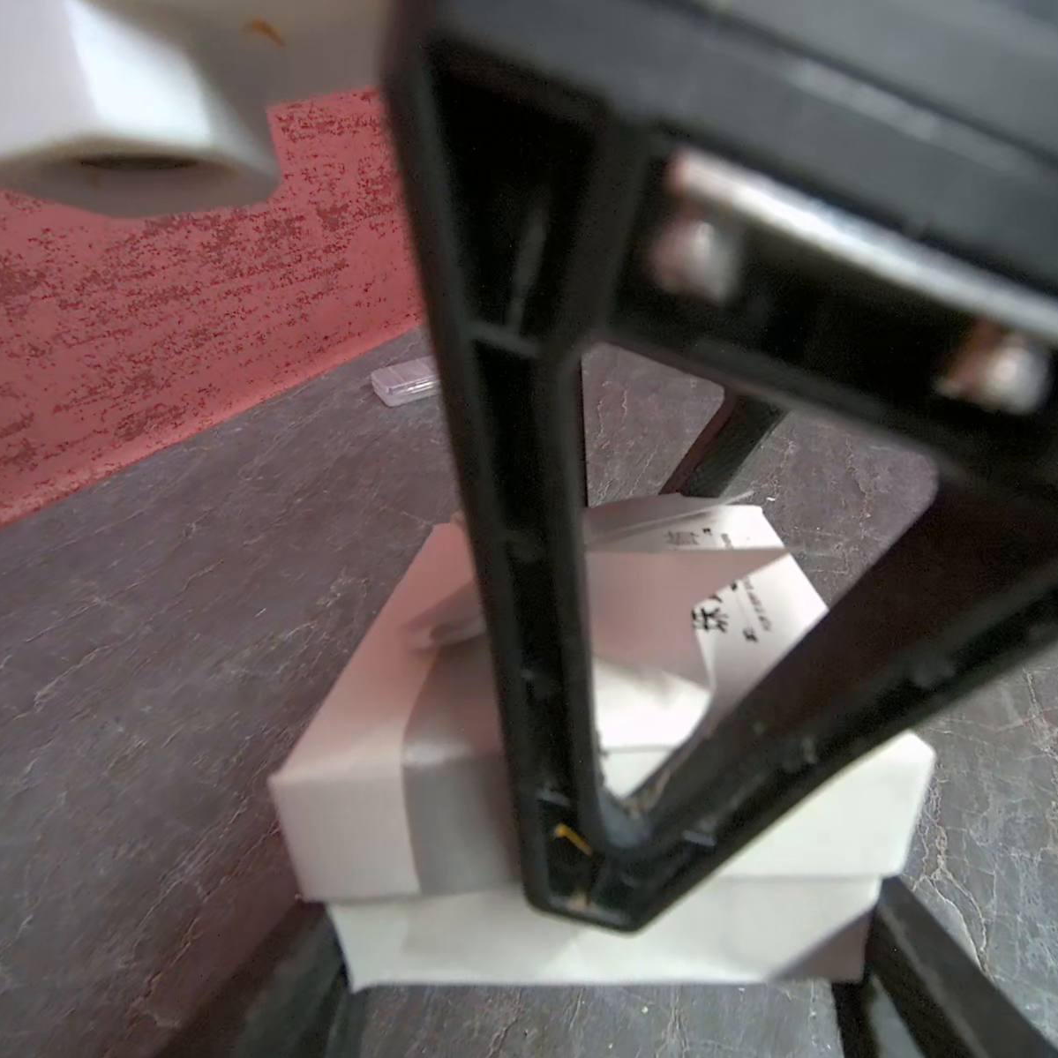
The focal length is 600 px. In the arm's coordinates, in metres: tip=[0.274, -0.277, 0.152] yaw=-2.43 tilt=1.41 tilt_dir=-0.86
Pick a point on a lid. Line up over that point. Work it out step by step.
Lid: pixel (380, 778)
Where the gripper would land: below the image
Gap right in the image: about -0.025 m
Gap up in the image: about -0.008 m, after correcting for the viewing angle (in raw pixels, the point is above the landing spot)
Image right, in the arm's axes = (cos(yaw), sin(yaw)) = (cos(-2.43), sin(-2.43)) = (-0.757, -0.653)
Image up, in the arm's axes = (-sin(yaw), cos(yaw)) = (0.653, -0.757)
Move = gap right * image right + gap up * image up = -0.025 * (-0.757, -0.653) + (-0.008) * (0.653, -0.757) = (0.014, 0.022) m
Goal = tip + move = (0.274, -0.277) + (0.014, 0.022) = (0.288, -0.255) m
Distance to move = sqrt(0.014^2 + 0.022^2) = 0.026 m
Lined up already (within 0.02 m)? 0.026 >= 0.02, so no
